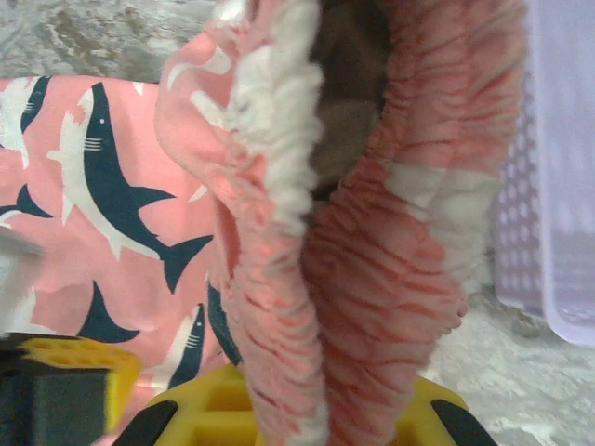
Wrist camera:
- Check whether the distance from the camera to point (532, 297) exceeds 40cm. (yes/no)
- no
- Check whether the distance from the camera to point (102, 406) exceeds 38cm. (yes/no)
- no
- Check whether the distance from the camera to point (40, 95) exceeds 21cm. (yes/no)
- yes
- Check whether the distance from the camera to point (561, 299) exceeds 10cm. (yes/no)
- yes
- Check whether the distance from the camera to point (166, 311) exceeds 60cm. (yes/no)
- no
- Check whether the distance from the camera to point (124, 325) exceeds 19cm. (yes/no)
- yes
- Need depth of point (41, 70) from the camera.
- approximately 32.9cm
